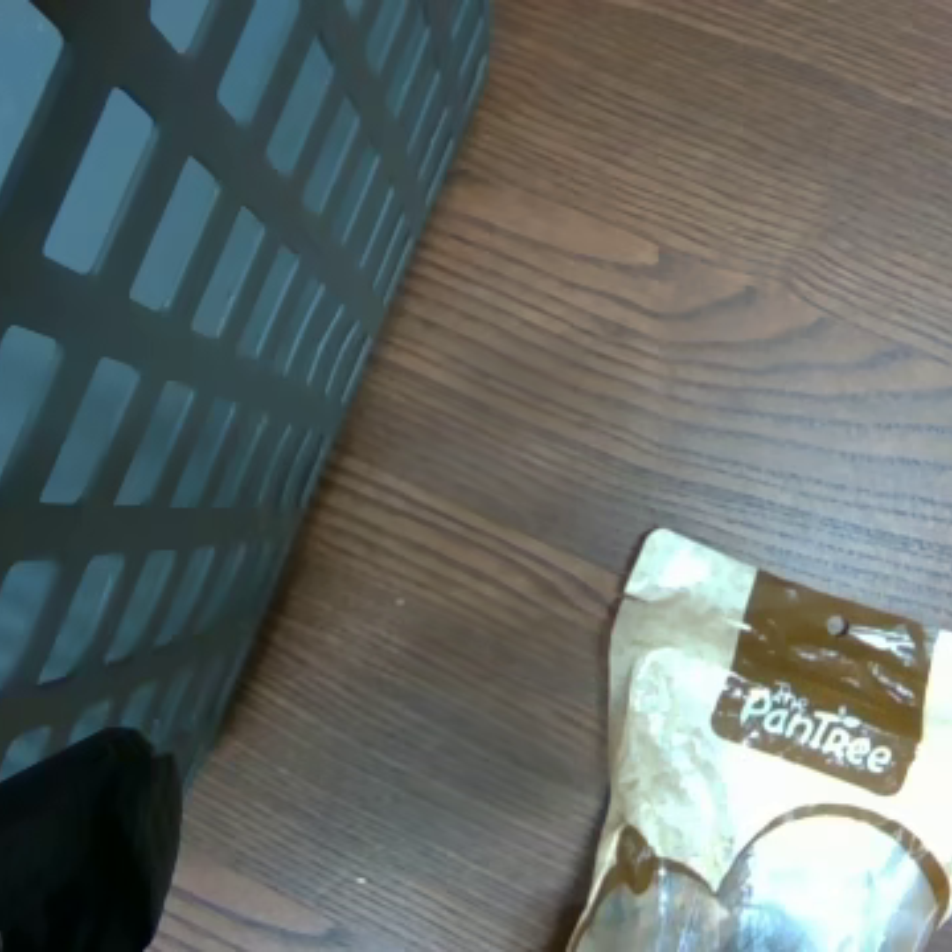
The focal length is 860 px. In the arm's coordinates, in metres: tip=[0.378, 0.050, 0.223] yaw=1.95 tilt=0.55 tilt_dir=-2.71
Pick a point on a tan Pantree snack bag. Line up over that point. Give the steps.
Tan Pantree snack bag: at (829, 731)
Where the gripper would land: (595, 627)
Offset right in the picture: about 0.082 m
Offset up in the picture: about -0.034 m
Picture right, in the arm's axes = (cos(yaw), sin(yaw)) = (cos(1.95), sin(1.95)) = (-0.370, 0.929)
Picture up, in the arm's axes = (-sin(yaw), cos(yaw)) = (-0.929, -0.370)
Move = offset right * picture right + offset up * picture up = 0.082 * (-0.370, 0.929) + (-0.034) * (-0.929, -0.370) = (0.001, 0.089) m
Target = tip + move = (0.378, 0.050) + (0.001, 0.089) = (0.379, 0.139) m
Length of the move = sqrt(0.001^2 + 0.089^2) = 0.089 m
Already lined up (within 0.02 m)? 0.089 >= 0.02, so no
